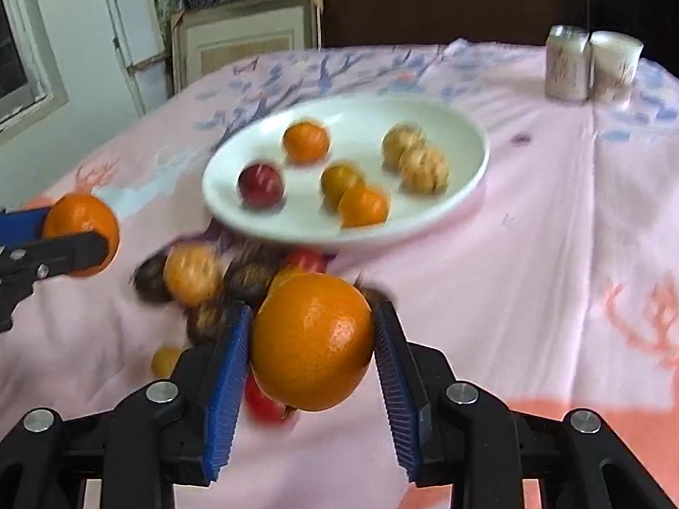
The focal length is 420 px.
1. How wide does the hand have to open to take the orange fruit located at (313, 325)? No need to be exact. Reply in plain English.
I'd say 3 cm.
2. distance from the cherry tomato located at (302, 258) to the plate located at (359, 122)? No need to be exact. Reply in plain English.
roughly 23 cm
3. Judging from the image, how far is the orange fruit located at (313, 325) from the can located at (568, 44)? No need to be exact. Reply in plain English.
I'd say 50 cm.
